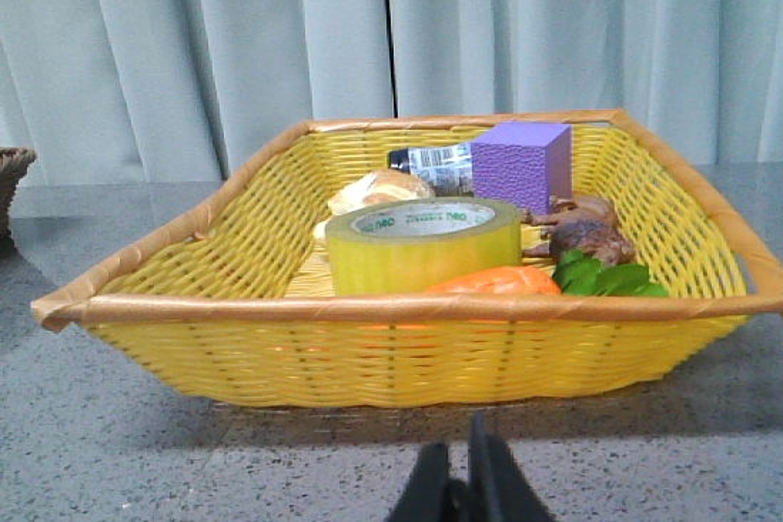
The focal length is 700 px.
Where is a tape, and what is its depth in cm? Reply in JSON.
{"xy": [421, 241], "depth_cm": 34.7}
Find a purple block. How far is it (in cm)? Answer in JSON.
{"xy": [522, 164], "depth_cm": 51.2}
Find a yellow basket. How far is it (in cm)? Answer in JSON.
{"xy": [427, 351], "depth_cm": 27.9}
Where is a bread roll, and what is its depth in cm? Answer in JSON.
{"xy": [378, 190], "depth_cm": 48.1}
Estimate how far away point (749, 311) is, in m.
0.256
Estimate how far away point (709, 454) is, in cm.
27.6
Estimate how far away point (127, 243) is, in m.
0.575
